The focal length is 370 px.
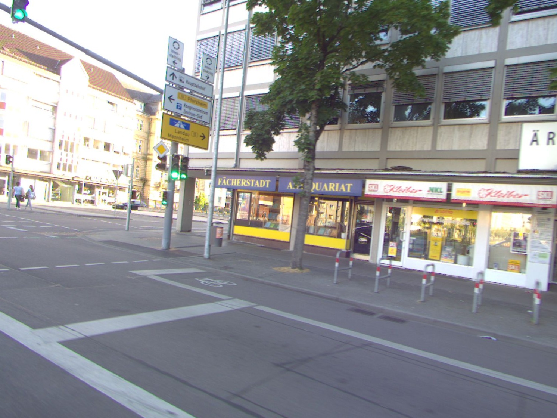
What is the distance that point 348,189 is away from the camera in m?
12.6

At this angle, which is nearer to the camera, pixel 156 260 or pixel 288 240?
pixel 156 260

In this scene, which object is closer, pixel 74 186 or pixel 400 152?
pixel 400 152

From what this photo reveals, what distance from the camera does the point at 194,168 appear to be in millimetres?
16385

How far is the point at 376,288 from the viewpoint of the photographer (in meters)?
8.92

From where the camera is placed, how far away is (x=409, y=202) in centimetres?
1289

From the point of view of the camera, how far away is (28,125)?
49.1m

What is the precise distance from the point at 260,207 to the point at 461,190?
9.57 metres

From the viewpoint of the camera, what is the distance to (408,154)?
43.0 feet

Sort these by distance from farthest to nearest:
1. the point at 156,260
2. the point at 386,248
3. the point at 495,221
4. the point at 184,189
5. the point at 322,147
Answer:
the point at 184,189 > the point at 322,147 > the point at 386,248 > the point at 495,221 > the point at 156,260

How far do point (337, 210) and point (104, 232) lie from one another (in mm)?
10303

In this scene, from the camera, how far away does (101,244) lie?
512 inches

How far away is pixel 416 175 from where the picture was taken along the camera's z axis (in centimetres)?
1109

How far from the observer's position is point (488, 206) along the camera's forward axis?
450 inches

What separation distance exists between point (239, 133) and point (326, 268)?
28.8 feet

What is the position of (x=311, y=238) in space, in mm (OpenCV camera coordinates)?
(1358, 1169, 15152)

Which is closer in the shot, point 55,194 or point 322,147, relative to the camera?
point 322,147

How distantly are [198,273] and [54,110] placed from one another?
52938 mm

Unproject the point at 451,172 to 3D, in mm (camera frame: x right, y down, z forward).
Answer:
(5886, -1207, 12267)

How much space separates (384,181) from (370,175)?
48 cm

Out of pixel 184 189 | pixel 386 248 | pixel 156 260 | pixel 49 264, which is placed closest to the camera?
pixel 49 264

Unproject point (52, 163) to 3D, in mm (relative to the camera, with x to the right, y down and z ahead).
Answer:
(-30398, -5852, 51542)

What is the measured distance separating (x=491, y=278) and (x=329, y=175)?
616 cm
